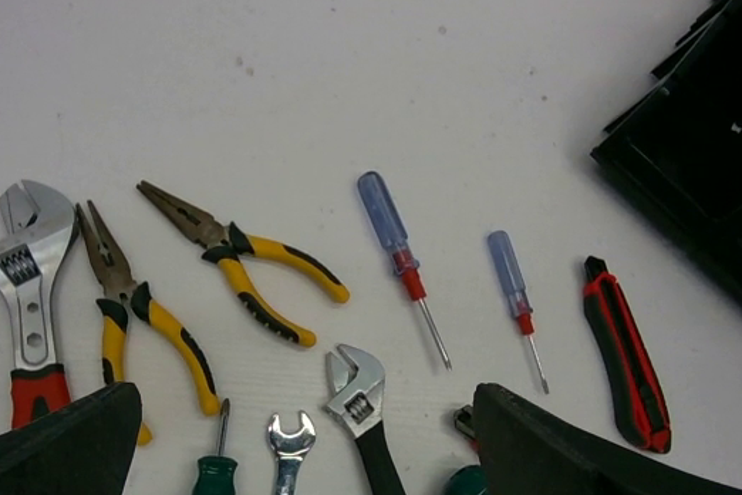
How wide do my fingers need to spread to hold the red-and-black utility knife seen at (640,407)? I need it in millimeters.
30

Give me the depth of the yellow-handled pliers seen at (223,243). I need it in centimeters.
37.8

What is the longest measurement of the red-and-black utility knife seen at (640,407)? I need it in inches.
6.0

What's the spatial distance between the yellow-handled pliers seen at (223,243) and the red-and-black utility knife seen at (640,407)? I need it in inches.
13.0

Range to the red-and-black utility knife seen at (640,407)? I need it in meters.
0.415

